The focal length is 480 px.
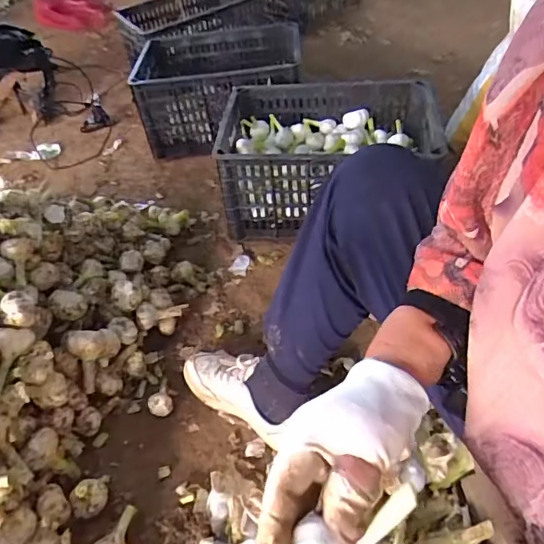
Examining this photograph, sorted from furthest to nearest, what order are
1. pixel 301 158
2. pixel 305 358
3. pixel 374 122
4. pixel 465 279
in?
pixel 374 122
pixel 301 158
pixel 305 358
pixel 465 279

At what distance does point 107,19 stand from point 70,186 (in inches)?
64.68

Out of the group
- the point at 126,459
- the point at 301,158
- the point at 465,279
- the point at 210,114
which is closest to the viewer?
the point at 465,279

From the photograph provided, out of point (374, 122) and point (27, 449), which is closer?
point (27, 449)

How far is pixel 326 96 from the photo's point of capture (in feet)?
3.68

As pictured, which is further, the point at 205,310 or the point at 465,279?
the point at 205,310

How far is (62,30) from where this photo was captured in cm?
228.0

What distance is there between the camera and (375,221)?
1.848ft

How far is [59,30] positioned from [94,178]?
1.36m

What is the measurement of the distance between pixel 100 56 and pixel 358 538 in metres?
2.20

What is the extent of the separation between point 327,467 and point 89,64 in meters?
2.02

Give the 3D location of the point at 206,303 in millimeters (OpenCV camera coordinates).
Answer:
(-138, 67, 1011)

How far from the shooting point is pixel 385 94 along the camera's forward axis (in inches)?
44.22

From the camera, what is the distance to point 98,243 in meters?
0.95

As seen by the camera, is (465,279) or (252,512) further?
(252,512)

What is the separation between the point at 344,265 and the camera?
58.5cm

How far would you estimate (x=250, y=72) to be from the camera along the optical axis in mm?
1226

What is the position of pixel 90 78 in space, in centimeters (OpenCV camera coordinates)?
(-69.2, -74.1, 182.1)

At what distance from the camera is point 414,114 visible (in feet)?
3.56

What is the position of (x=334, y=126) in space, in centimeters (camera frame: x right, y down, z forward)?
(14.8, -34.6, 113.8)

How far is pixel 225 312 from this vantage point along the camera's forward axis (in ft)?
3.24

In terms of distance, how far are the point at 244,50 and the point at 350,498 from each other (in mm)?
1413

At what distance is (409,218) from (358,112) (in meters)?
0.63
